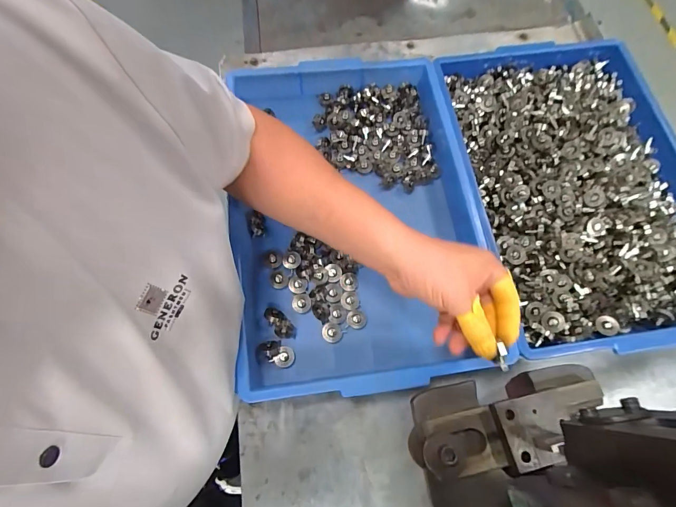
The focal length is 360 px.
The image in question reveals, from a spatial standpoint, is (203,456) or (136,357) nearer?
(136,357)

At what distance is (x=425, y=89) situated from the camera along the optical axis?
530 mm

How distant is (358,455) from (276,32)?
2.222ft

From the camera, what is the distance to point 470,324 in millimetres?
292

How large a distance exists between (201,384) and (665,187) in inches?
23.80

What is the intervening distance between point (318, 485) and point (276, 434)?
0.065 m

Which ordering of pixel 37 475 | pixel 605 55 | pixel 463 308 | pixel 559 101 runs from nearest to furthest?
pixel 37 475 → pixel 463 308 → pixel 559 101 → pixel 605 55

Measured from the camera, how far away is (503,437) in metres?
0.316

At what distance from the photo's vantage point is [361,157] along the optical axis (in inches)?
19.39

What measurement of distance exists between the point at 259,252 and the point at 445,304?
243 mm

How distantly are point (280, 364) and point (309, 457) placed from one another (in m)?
0.098

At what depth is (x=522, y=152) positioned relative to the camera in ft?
1.537

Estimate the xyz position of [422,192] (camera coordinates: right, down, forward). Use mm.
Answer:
(115, -83, 488)

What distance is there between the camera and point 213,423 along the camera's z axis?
0.311 meters

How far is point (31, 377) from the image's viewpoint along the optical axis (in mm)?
173

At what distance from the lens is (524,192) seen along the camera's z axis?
454 millimetres

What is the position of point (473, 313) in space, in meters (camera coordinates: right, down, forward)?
(0.111, 0.049, 0.291)

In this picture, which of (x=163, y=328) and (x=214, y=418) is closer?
(x=163, y=328)

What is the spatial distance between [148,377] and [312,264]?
0.748 ft

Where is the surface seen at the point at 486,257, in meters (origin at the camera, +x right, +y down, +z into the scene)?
(0.127, 0.003, 0.307)

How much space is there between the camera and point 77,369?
0.635ft

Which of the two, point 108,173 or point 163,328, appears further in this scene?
point 163,328

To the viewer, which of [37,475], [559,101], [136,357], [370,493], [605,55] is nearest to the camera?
[37,475]
